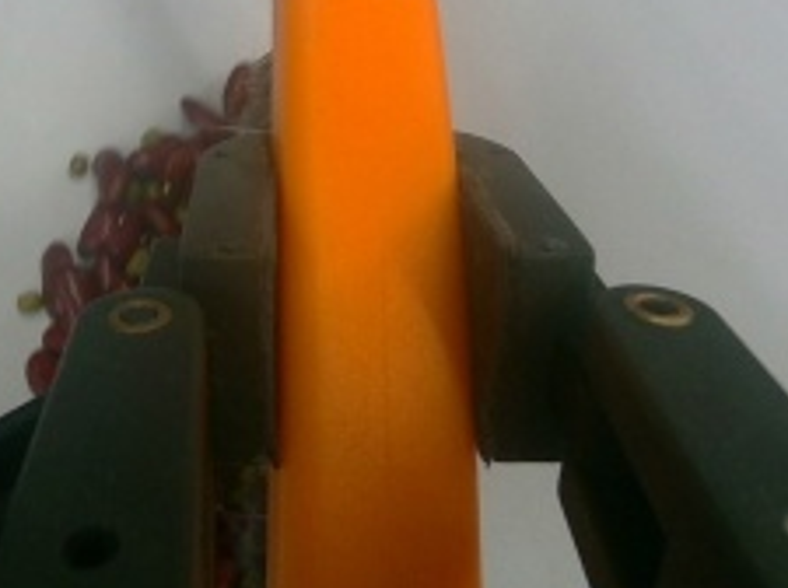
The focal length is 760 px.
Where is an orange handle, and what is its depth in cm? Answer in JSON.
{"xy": [376, 474], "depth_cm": 8.2}
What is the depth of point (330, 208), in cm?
8.9
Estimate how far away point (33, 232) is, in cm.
16.2
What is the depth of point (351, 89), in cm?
9.1
